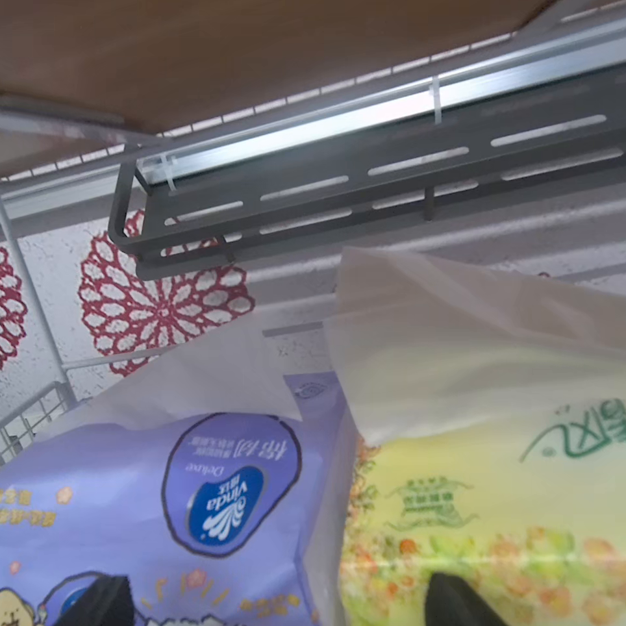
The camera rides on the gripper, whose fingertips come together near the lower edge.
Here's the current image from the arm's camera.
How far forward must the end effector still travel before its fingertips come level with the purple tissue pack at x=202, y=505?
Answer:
31 mm
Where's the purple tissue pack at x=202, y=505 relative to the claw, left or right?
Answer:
left
